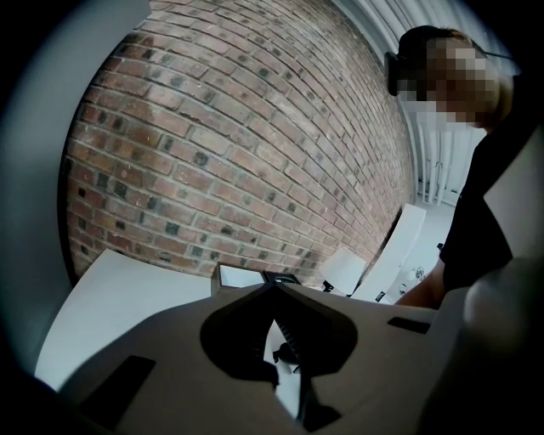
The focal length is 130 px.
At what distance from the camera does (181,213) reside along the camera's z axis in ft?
1.166

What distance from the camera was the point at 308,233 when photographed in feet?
2.040

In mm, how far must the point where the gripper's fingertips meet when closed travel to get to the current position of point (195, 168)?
376

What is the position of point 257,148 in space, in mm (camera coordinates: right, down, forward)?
(-47, -226, 382)

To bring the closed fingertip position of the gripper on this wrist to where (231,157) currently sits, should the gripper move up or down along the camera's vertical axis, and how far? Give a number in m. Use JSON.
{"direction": "up", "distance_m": 0.239}

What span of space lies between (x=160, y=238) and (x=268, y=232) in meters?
0.396

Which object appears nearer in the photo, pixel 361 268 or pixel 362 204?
pixel 361 268

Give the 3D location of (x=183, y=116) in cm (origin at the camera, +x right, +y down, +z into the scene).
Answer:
(-24.7, -28.4, 26.0)

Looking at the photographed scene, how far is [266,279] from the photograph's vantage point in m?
0.532

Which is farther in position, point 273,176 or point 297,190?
point 297,190

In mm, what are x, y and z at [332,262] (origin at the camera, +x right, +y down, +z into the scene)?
(298, 216, 573)

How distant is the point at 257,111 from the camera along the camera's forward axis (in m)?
0.336

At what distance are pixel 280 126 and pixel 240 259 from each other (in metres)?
0.526

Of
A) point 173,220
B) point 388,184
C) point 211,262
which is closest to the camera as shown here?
point 173,220

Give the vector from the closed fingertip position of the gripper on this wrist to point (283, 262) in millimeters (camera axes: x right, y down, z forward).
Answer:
(52, 173, 513)

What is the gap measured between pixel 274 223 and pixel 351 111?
0.674 metres

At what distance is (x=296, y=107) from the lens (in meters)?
0.374

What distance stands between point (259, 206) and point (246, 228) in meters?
0.100

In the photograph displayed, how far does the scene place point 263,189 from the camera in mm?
444

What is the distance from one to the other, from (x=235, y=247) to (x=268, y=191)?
24.8 cm

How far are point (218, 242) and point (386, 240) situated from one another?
6.346 ft

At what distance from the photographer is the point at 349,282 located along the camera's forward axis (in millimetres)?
510

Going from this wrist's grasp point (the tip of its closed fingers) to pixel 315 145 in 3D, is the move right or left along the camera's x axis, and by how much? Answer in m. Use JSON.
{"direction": "right", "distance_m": 0.170}

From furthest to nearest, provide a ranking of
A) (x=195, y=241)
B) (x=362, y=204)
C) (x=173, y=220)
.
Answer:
(x=362, y=204) > (x=195, y=241) > (x=173, y=220)

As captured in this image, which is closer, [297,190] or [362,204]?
[297,190]

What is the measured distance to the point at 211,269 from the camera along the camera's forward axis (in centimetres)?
46.7

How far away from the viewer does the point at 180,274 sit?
15.92 inches
